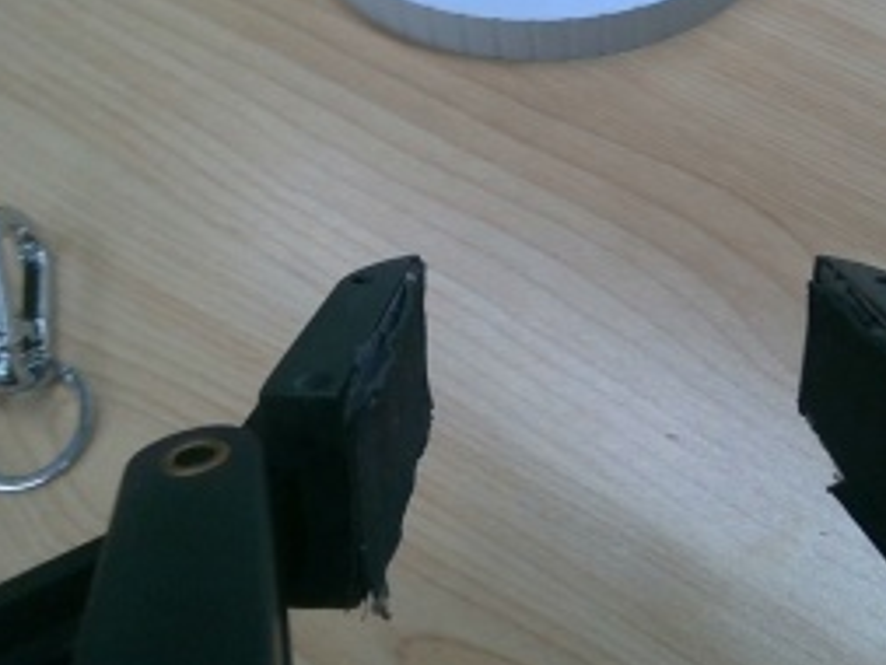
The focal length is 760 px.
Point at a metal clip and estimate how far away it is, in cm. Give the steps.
Location: (19, 362)
Opposite edges: (20, 487), (38, 242)
Size in the image = √((38 - 20)² + (487 - 242)²) = 246 px
Actual size ≈ 6.0 cm
Depth = focal length × actual size / size in the image = 760 × 6.0 / 246 = 18.5 cm
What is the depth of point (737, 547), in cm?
15.9
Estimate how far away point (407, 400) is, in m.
0.090
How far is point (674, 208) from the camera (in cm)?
19.9
